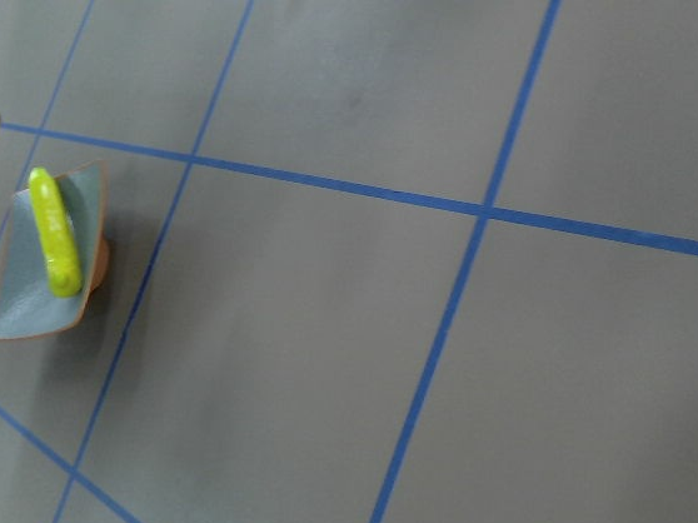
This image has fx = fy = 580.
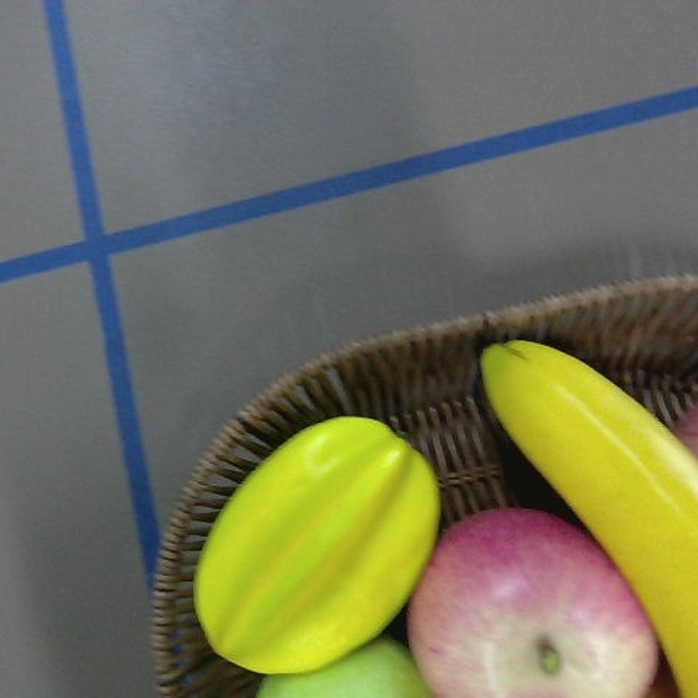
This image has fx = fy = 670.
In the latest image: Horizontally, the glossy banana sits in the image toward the right.
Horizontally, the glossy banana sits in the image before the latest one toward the left.
